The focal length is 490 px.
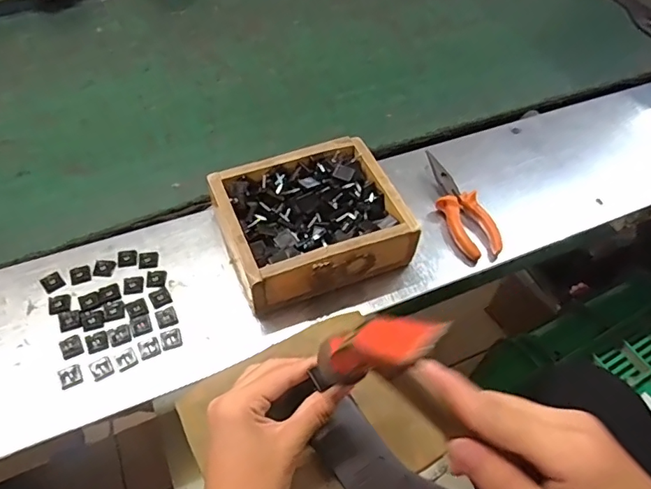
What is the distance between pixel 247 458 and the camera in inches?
12.50

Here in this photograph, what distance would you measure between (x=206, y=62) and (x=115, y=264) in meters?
0.409

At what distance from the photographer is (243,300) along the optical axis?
20.15 inches

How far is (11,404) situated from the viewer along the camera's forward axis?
0.430 meters

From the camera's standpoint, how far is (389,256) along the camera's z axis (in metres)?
0.504

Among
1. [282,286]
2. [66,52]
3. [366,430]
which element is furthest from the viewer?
[66,52]

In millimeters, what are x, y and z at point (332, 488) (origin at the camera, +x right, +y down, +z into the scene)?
(5, 183, 370)

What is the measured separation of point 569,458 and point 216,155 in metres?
0.560

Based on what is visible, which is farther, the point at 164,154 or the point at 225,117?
the point at 225,117

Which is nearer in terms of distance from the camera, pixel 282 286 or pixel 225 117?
pixel 282 286

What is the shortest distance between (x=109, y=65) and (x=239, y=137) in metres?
0.279

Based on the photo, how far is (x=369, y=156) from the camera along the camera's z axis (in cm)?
55.2

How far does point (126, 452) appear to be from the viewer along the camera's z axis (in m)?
1.171

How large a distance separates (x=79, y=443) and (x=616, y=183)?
3.818 feet

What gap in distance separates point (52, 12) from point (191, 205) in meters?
0.576

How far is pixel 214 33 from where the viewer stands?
84.6 cm

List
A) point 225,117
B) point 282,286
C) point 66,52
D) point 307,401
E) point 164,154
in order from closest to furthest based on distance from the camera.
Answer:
point 307,401
point 282,286
point 164,154
point 225,117
point 66,52

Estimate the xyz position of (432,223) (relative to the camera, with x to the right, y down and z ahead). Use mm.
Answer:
(125, -25, 580)

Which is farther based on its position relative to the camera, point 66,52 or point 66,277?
point 66,52

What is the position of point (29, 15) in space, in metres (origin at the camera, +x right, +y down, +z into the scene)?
(-0.534, -0.413, 0.891)

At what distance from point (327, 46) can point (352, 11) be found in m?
0.139

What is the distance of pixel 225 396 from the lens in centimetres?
33.9

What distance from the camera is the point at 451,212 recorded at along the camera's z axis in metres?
0.573
